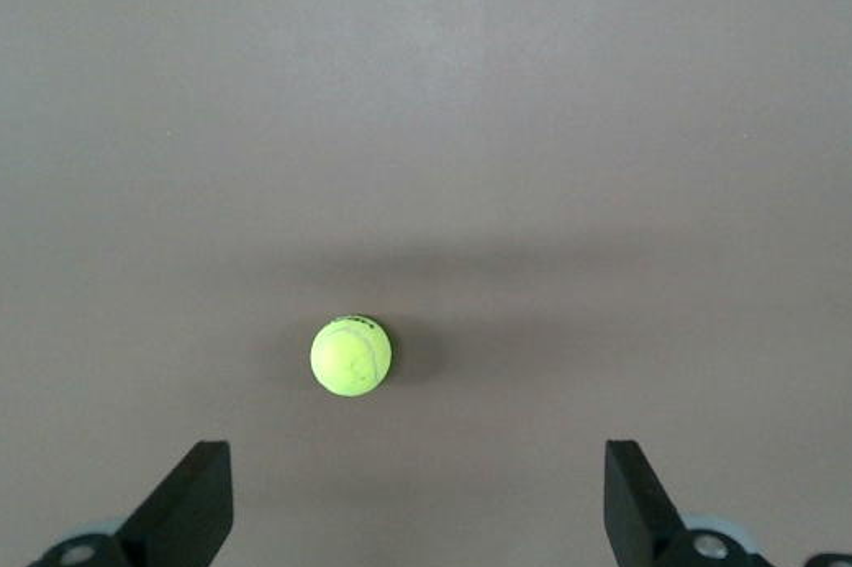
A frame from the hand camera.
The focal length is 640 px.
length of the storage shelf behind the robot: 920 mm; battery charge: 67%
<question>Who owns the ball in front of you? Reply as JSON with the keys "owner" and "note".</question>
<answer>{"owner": null, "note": "I can't tell who owns the ball from the photo."}</answer>
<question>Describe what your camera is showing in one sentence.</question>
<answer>A yellow-green tennis ball sits on a plain grey-brown surface, with the two dark jaws of my gripper visible at the bottom corners.</answer>
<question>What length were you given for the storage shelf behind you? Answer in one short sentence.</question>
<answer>The storage shelf behind me is 920 mm long.</answer>
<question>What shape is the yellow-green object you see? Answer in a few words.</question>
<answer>Round, like a sphere.</answer>
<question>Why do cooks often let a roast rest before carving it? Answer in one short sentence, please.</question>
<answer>Resting helps the meat hold on to its juices when it is cut.</answer>
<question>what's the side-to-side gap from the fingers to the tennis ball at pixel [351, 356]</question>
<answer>left by 0.076 metres</answer>
